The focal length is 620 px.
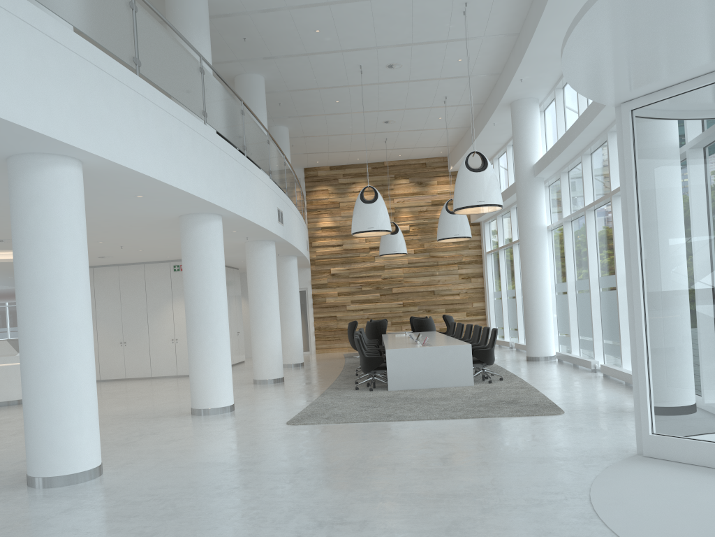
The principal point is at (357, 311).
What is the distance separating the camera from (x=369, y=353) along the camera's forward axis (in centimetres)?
1187

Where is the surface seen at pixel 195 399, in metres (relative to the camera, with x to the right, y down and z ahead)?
(-2.49, 1.36, 9.56)

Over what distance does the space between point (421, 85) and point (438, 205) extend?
756 cm

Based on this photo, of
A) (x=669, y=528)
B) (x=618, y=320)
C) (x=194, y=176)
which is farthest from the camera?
(x=618, y=320)

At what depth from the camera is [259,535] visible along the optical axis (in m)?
4.13

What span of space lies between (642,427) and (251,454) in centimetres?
385

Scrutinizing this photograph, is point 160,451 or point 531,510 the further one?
point 160,451

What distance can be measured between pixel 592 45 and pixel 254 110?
10253mm

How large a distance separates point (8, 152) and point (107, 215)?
3.60m

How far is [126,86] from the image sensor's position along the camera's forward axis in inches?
258

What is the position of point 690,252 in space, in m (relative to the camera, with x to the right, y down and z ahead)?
(2.72, -0.49, 5.07)

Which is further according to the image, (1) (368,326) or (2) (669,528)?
(1) (368,326)

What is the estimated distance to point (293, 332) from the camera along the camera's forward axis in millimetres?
17165

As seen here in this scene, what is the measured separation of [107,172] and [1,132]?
1557mm

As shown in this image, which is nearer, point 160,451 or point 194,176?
point 160,451

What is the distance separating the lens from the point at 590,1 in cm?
362

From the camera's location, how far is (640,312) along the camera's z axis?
5418 mm

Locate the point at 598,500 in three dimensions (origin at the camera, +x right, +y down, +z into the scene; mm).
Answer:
(1701, 1334, 4365)

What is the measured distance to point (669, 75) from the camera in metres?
4.84

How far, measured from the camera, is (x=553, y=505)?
435cm

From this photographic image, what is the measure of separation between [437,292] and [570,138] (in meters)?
10.9

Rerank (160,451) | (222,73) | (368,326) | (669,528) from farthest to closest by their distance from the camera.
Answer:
(368,326), (222,73), (160,451), (669,528)

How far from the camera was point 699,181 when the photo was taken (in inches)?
196
